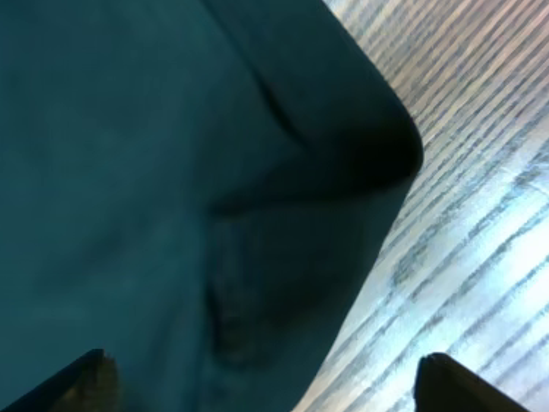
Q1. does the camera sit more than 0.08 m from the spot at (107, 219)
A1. Yep.

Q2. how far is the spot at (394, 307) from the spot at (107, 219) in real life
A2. 0.099 m.

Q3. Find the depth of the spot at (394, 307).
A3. 0.153 m.

